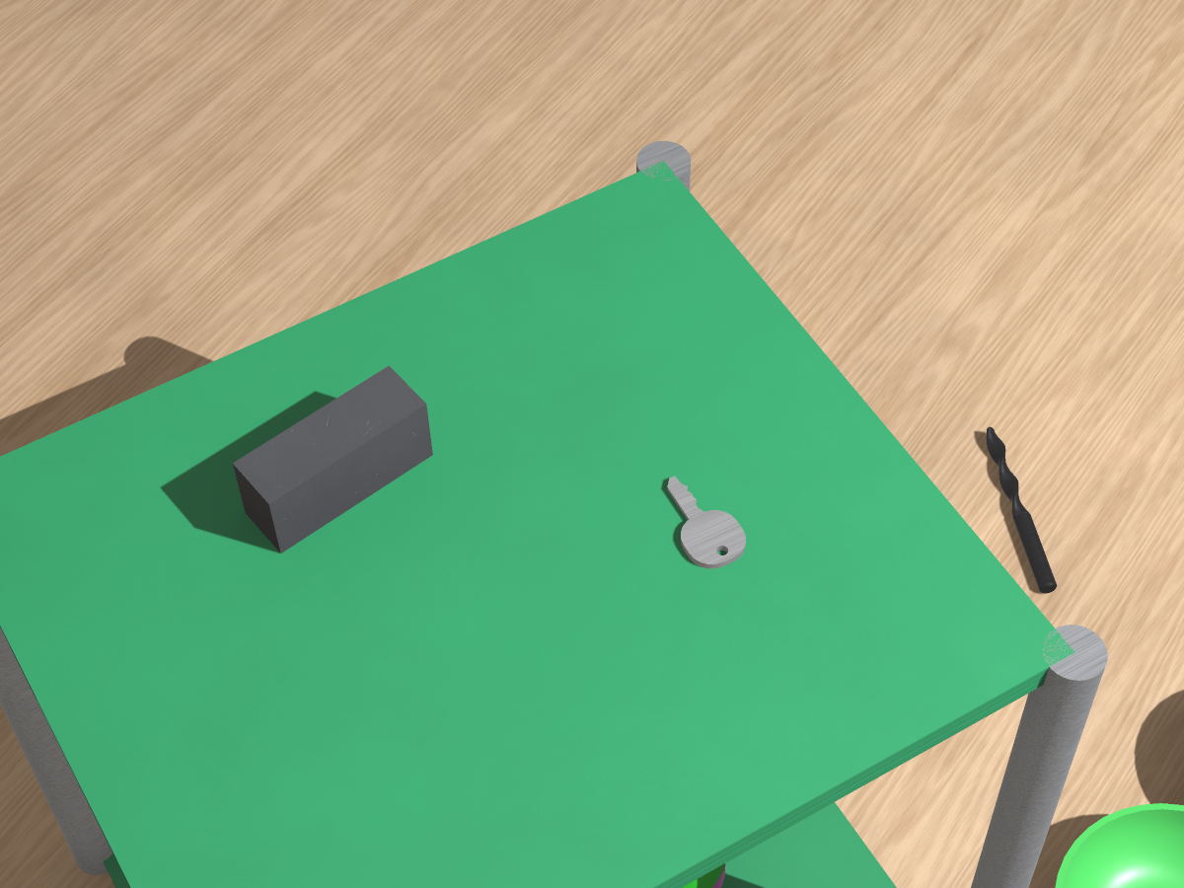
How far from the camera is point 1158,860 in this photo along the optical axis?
1.003 meters

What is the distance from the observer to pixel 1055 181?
1264 millimetres

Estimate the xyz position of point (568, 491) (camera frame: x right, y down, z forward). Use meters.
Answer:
(-0.008, 0.017, 0.772)

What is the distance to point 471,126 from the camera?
1.297m

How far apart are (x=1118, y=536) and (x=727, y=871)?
28.3 centimetres

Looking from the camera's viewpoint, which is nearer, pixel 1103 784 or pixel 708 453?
pixel 708 453

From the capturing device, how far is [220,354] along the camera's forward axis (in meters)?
1.198

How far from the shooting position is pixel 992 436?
3.766 feet

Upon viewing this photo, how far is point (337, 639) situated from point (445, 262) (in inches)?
6.73

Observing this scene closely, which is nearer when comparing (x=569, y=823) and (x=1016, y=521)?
(x=569, y=823)

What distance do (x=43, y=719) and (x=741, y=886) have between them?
1.059ft

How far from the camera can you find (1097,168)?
1270mm

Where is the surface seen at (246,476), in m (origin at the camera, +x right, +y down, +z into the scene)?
(-0.118, 0.011, 0.741)

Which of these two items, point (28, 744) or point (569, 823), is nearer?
point (569, 823)

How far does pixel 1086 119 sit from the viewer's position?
1293 millimetres

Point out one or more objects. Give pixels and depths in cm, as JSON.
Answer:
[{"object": "key", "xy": [706, 531], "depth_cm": 75.8}]

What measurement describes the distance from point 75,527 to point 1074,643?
1.145 feet

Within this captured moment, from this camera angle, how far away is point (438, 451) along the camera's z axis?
0.784 m
